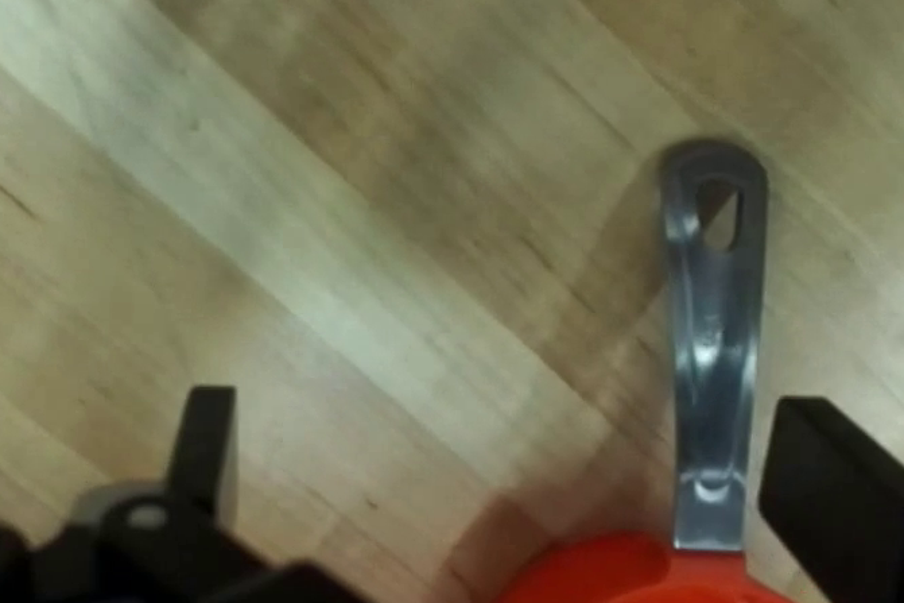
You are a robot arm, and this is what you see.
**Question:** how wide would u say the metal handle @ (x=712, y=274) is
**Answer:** Approximately 16 millimetres.

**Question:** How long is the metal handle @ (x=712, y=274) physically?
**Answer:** Probably 76 millimetres.

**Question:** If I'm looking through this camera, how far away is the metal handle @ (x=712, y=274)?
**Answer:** It's roughly 183 millimetres from the lens.

